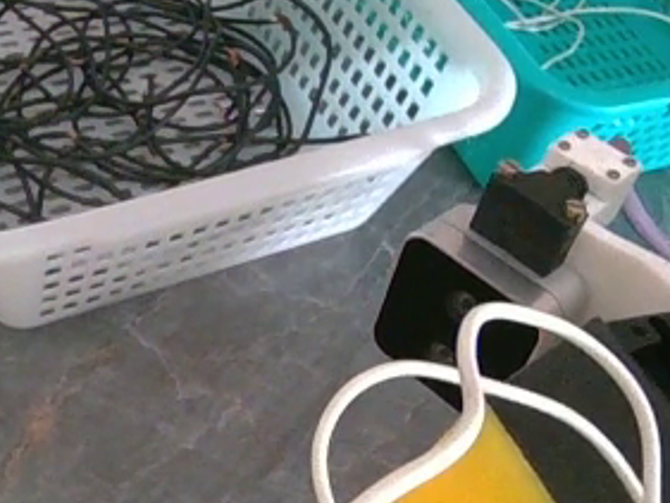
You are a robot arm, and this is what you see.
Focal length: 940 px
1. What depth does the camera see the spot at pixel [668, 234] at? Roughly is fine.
around 0.53 metres
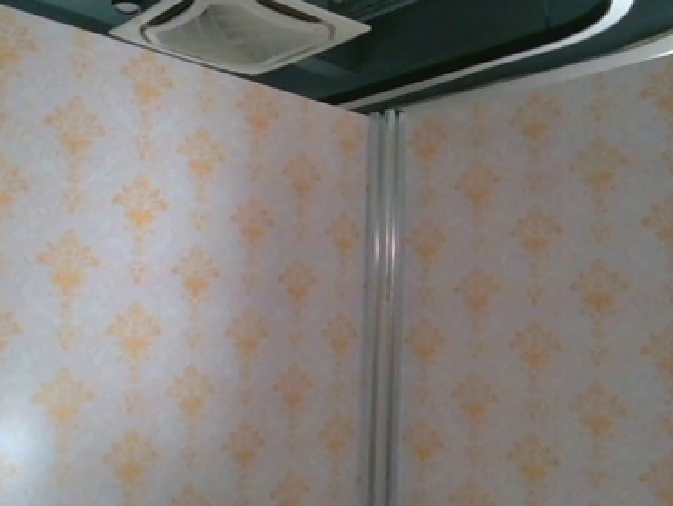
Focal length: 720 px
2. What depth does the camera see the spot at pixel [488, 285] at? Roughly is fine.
around 0.83 metres
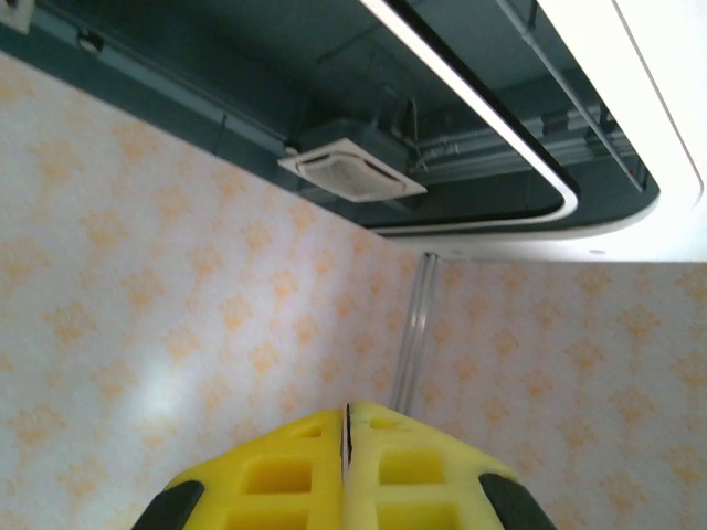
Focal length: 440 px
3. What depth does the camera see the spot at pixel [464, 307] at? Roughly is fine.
around 0.89 metres
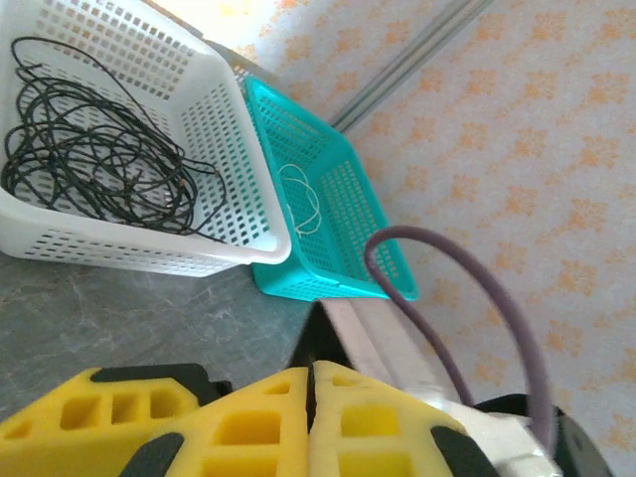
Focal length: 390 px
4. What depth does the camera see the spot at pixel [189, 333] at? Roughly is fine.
around 0.39 metres
